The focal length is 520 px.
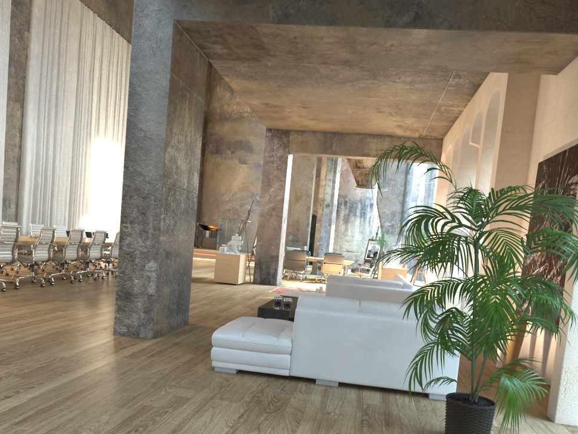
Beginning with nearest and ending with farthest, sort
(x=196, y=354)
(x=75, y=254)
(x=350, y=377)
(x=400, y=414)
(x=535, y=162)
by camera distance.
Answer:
1. (x=400, y=414)
2. (x=350, y=377)
3. (x=196, y=354)
4. (x=535, y=162)
5. (x=75, y=254)

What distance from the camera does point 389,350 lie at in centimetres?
412

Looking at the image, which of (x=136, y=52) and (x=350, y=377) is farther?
(x=136, y=52)

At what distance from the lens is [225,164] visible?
27.4 meters

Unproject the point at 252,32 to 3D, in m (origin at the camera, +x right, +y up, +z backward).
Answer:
(-0.37, 1.88, -5.69)

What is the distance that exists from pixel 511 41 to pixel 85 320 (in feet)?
18.0

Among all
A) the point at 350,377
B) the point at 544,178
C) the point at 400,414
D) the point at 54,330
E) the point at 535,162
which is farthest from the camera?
the point at 535,162

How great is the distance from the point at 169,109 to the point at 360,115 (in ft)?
20.6

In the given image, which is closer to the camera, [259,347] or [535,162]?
[259,347]

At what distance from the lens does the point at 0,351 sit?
4377 mm

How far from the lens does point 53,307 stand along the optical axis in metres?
6.85

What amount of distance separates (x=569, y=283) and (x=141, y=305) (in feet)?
13.2

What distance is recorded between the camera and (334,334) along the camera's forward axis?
4192 mm

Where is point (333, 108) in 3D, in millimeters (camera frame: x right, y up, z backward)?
(888, 2130, -10755)

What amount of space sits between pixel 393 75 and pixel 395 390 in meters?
5.61

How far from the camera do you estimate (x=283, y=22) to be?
212 inches

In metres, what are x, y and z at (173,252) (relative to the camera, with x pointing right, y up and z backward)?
(-1.30, -0.40, -5.87)

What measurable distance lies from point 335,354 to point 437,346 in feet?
4.59

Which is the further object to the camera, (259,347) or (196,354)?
(196,354)

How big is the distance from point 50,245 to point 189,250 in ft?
13.4

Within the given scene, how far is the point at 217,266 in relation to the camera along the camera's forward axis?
40.4 feet

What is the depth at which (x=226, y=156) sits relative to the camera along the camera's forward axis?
27428mm

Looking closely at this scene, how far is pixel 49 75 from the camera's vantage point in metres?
17.4
